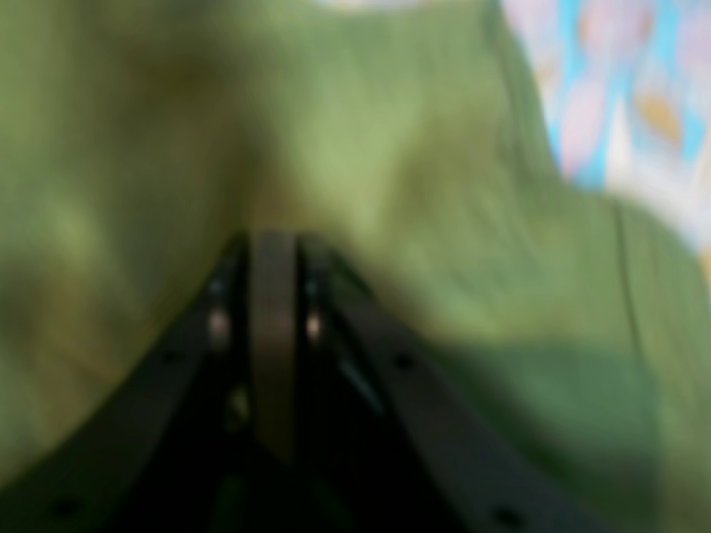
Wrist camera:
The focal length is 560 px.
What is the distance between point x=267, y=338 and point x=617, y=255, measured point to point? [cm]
8.8cm
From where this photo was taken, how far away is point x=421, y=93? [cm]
14.3cm
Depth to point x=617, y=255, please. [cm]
13.9cm
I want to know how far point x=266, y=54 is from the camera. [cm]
14.5cm
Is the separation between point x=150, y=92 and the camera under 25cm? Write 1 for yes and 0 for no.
1
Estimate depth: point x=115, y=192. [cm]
13.9cm
